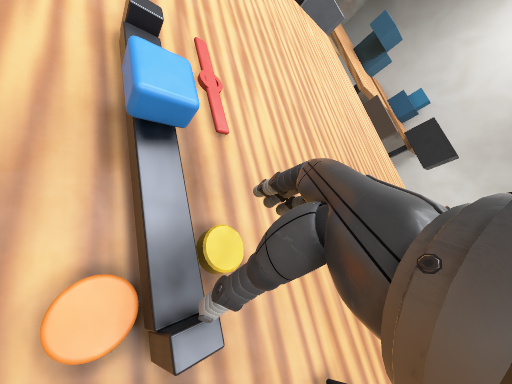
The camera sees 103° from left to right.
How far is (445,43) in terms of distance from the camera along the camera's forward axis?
2.505 meters

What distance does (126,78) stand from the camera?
0.155 metres

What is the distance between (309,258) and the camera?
0.249ft

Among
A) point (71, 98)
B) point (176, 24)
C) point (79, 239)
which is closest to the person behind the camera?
point (79, 239)

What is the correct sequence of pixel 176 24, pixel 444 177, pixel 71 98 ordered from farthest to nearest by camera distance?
1. pixel 444 177
2. pixel 176 24
3. pixel 71 98

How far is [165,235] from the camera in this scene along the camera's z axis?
0.149 metres

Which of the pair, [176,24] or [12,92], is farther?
[176,24]

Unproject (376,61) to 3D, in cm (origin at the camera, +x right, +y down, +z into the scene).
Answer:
(126.9, -137.5, 214.5)

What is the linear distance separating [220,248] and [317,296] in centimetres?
16.0

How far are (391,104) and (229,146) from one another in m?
3.209

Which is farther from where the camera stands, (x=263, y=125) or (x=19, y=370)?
(x=263, y=125)

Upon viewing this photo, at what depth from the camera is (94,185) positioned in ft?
0.506

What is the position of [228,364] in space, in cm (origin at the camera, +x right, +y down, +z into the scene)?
(-2.2, 14.0, 16.5)

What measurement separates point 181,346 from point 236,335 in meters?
0.081

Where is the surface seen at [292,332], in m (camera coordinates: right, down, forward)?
(0.039, 0.149, 0.216)

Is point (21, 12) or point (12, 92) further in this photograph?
point (21, 12)

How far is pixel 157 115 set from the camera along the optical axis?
0.164 meters

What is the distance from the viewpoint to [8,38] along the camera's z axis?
0.512 feet

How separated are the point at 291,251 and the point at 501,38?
3.748 meters

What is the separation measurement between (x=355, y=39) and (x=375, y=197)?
435.8 centimetres

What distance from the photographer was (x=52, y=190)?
0.138m

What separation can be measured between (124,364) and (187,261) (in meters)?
0.069

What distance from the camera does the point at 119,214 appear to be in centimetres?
15.7
